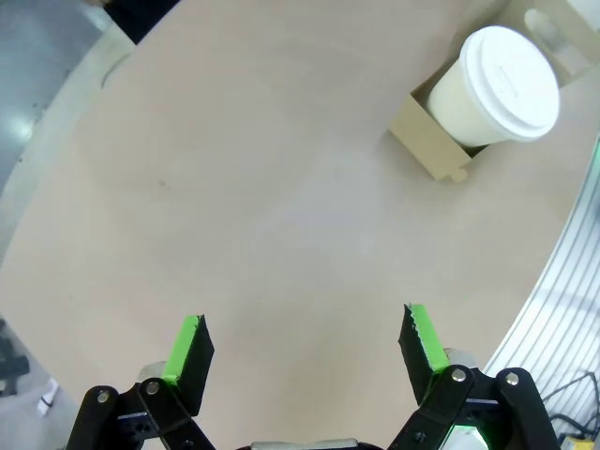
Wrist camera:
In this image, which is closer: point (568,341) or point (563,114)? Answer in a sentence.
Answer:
The nearer to the camera, of point (568,341) and point (563,114), is point (563,114).
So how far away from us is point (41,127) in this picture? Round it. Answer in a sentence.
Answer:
Point (41,127) appears at a camera distance of 128 cm.
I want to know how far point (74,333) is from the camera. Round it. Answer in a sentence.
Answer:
From the lens, point (74,333) is about 36 cm away.
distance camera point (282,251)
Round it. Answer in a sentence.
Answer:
In camera coordinates, point (282,251) has a depth of 36 cm.
